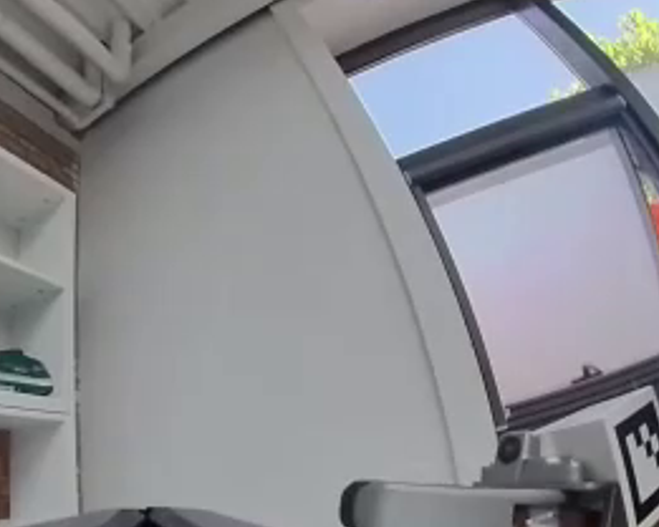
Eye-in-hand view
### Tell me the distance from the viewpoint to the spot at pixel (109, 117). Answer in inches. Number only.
62.4

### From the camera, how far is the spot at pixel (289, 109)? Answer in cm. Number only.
129.5

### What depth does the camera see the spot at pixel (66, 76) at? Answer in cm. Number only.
116.2

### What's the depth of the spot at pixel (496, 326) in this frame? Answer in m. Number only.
1.221

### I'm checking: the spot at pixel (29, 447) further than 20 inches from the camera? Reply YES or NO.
YES

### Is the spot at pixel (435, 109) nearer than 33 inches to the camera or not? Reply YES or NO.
NO

